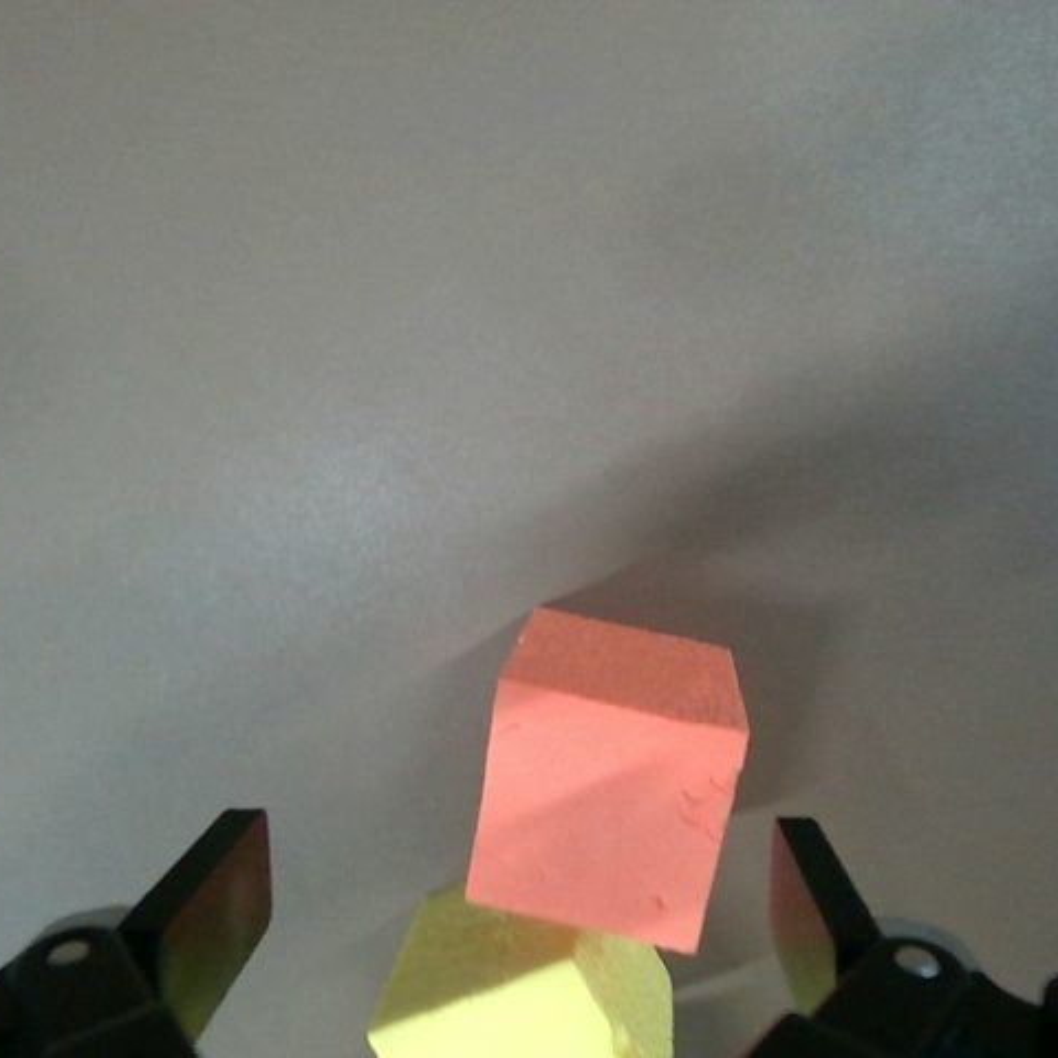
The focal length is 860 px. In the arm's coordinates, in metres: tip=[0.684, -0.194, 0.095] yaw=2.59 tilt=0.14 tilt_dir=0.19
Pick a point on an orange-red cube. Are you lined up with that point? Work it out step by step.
Orange-red cube: at (600, 807)
Where the gripper would land: (549, 768)
Offset right in the image ≈ 0.012 m
Offset up in the image ≈ -0.010 m
Image right, in the arm's axes = (cos(yaw), sin(yaw)) = (cos(2.59), sin(2.59)) = (-0.852, 0.524)
Image up, in the arm's axes = (-sin(yaw), cos(yaw)) = (-0.524, -0.852)
Move = offset right × image right + offset up × image up = 0.012 × (-0.852, 0.524) + (-0.010) × (-0.524, -0.852) = (-0.005, 0.015) m
New position = tip + move = (0.684, -0.194) + (-0.005, 0.015) = (0.679, -0.179) m
Distance to move = √((-0.005)² + 0.015²) = 0.016 m
Lined up (within 0.02 m)? 0.016 < 0.02, so yes
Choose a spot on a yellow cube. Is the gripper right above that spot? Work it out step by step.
Yellow cube: at (521, 999)
Where the gripper would land: (549, 768)
Offset right in the image ≈ -0.009 m
Offset up in the image ≈ -0.065 m
Image right, in the arm's axes = (cos(yaw), sin(yaw)) = (cos(2.59), sin(2.59)) = (-0.852, 0.524)
Image up, in the arm's axes = (-sin(yaw), cos(yaw)) = (-0.524, -0.852)
Move = offset right × image right + offset up × image up = -0.009 × (-0.852, 0.524) + (-0.065) × (-0.524, -0.852) = (0.042, 0.051) m
New position = tip + move = (0.684, -0.194) + (0.042, 0.051) = (0.726, -0.143) m
Distance to move = √(0.042² + 0.051²) = 0.066 m
Lined up (within 0.02 m)? 0.066 ≥ 0.02, so no
